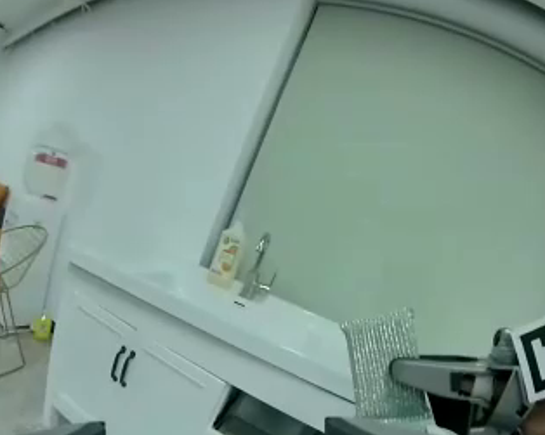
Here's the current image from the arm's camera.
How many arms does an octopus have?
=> An octopus has eight arms.
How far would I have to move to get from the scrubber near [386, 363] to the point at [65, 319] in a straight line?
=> approximately 90.2 centimetres
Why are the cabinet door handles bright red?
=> They're black, not red.
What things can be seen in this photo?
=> There is a white cabinet with a sink, a faucet, a soap bottle, a wire chair, a silvery pad and part of a gripper.
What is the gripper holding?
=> A silvery, ribbed scrubbing pad.
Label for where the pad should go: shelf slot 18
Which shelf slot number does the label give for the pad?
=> The label gives shelf slot 18.
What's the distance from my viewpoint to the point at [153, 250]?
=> approximately 114.5 centimetres
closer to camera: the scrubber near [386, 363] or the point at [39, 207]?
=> the scrubber near [386, 363]
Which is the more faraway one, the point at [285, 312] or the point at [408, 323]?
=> the point at [285, 312]
